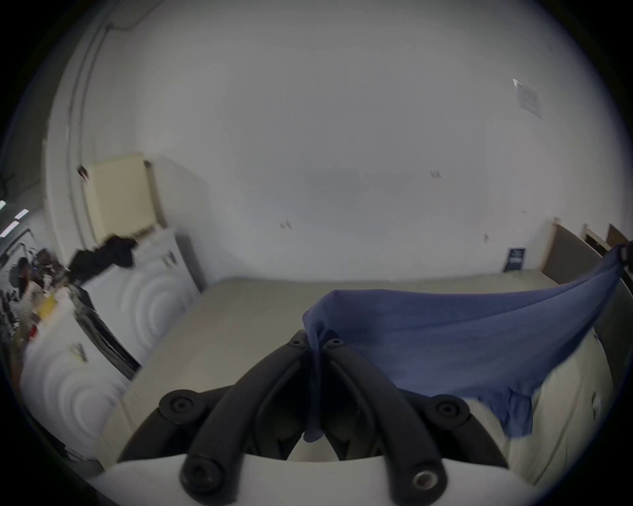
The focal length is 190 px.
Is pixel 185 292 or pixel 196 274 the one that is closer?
pixel 185 292

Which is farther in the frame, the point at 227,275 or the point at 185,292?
the point at 227,275

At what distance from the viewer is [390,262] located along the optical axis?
2.677 ft

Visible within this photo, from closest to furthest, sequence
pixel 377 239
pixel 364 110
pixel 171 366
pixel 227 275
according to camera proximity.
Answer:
pixel 171 366 → pixel 364 110 → pixel 377 239 → pixel 227 275

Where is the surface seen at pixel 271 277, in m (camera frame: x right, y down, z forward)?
(-0.242, 0.124, 0.966)

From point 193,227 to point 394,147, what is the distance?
3.532 feet

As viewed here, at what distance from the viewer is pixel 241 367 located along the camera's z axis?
0.461 meters

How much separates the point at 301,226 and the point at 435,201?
582 millimetres

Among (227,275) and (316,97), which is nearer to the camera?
(316,97)

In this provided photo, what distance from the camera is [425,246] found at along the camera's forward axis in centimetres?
75.0

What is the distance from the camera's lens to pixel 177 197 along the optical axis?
835 mm

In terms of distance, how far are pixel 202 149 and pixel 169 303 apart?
773mm

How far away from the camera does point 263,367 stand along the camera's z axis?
70 mm

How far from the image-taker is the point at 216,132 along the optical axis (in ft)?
2.140

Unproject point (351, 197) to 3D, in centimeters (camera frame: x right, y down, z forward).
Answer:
(13.7, -22.5, 71.5)

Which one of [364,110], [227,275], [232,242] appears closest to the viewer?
[364,110]

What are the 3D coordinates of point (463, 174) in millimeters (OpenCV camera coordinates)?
(607, -330, 571)

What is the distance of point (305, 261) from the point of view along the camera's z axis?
886mm

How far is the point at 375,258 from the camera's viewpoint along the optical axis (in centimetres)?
81.7

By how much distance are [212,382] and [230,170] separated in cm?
82.8

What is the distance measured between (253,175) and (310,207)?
0.939 ft

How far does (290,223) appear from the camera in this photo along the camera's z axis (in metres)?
0.810

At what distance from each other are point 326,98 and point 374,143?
253 mm
